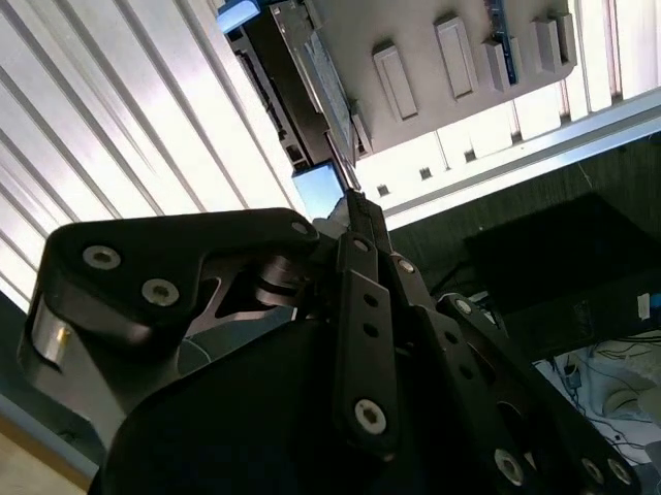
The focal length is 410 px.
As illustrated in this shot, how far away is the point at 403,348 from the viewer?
98 millimetres

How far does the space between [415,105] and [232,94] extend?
145 millimetres

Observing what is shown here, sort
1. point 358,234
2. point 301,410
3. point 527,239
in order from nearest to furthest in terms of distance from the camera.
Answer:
1. point 301,410
2. point 358,234
3. point 527,239

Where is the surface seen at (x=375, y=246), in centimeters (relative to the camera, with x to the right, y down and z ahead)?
(1.4, 0.1, 12.8)

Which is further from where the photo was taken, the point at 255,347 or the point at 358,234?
the point at 358,234

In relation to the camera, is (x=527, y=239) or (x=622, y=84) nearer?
(x=622, y=84)

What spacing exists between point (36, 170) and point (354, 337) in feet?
1.31

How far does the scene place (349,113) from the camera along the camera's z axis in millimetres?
293

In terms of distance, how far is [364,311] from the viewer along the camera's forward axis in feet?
0.29

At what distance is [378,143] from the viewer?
1.106ft

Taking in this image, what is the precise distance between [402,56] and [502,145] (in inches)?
4.57

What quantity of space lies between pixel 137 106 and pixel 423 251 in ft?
3.76

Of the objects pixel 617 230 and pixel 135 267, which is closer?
pixel 135 267

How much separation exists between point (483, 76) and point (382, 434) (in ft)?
1.01

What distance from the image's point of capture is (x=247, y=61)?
16.9 centimetres

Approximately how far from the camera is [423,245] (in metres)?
1.36

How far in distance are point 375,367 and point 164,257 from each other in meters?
0.05

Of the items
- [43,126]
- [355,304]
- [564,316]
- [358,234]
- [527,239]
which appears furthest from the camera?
[527,239]

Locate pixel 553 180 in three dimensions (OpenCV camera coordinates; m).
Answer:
(0.672, -0.193, 1.218)

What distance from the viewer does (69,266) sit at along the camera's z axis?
69 mm

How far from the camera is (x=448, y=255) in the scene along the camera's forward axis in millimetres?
1373

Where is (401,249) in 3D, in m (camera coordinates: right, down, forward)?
(0.241, 0.013, 1.370)

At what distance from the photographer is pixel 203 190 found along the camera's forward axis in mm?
372
